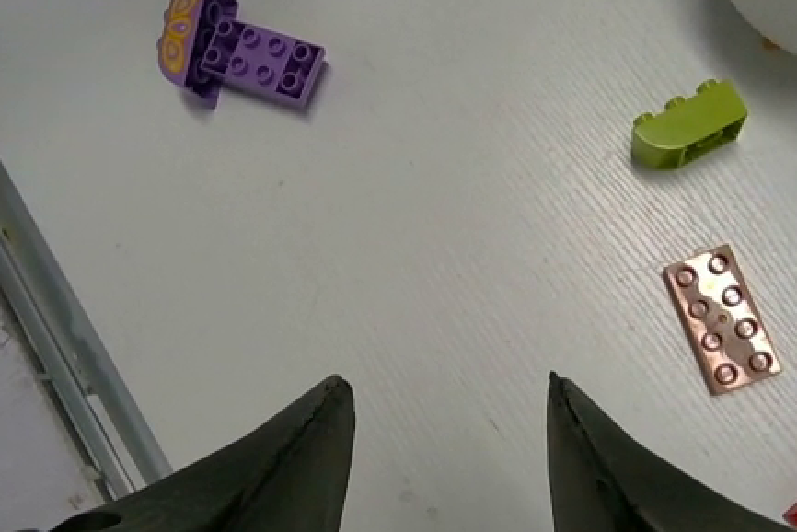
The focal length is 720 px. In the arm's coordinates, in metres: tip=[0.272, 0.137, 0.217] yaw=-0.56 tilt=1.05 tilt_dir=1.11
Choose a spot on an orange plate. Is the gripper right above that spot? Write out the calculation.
Orange plate: at (724, 317)
Where the gripper would land: (536, 414)
Error right in the picture ≈ 0.087 m
Error up in the picture ≈ 0.044 m
Picture right, in the arm's axes = (cos(yaw), sin(yaw)) = (cos(-0.56), sin(-0.56)) = (0.847, -0.531)
Picture up, in the arm's axes = (-sin(yaw), cos(yaw)) = (0.531, 0.847)
Move = error right × picture right + error up × picture up = 0.087 × (0.847, -0.531) + 0.044 × (0.531, 0.847) = (0.097, -0.009) m
Target = tip + move = (0.272, 0.137) + (0.097, -0.009) = (0.369, 0.128) m
Length of the move = √(0.097² + (-0.009)²) = 0.097 m
Lined up (within 0.02 m)? 0.097 ≥ 0.02, so no
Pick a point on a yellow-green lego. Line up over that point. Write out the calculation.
Yellow-green lego: at (691, 122)
Where the gripper would land: (536, 414)
Error right in the picture ≈ 0.073 m
Error up in the picture ≈ 0.128 m
Picture right, in the arm's axes = (cos(yaw), sin(yaw)) = (cos(-0.56), sin(-0.56)) = (0.847, -0.531)
Picture up, in the arm's axes = (-sin(yaw), cos(yaw)) = (0.531, 0.847)
Move = error right × picture right + error up × picture up = 0.073 × (0.847, -0.531) + 0.128 × (0.531, 0.847) = (0.130, 0.070) m
Target = tip + move = (0.272, 0.137) + (0.130, 0.070) = (0.402, 0.207) m
Length of the move = √(0.130² + 0.070²) = 0.148 m
Lined up to begin with (within 0.02 m)? 0.148 ≥ 0.02, so no
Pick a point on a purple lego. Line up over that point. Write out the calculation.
Purple lego: at (240, 46)
Where the gripper would land: (536, 414)
Error right in the picture ≈ -0.154 m
Error up in the picture ≈ 0.190 m
Picture right, in the arm's axes = (cos(yaw), sin(yaw)) = (cos(-0.56), sin(-0.56)) = (0.847, -0.531)
Picture up, in the arm's axes = (-sin(yaw), cos(yaw)) = (0.531, 0.847)
Move = error right × picture right + error up × picture up = -0.154 × (0.847, -0.531) + 0.190 × (0.531, 0.847) = (-0.030, 0.243) m
Target = tip + move = (0.272, 0.137) + (-0.030, 0.243) = (0.242, 0.380) m
Length of the move = √((-0.030)² + 0.243²) = 0.245 m
Lined up to begin with (within 0.02 m)? 0.245 ≥ 0.02, so no
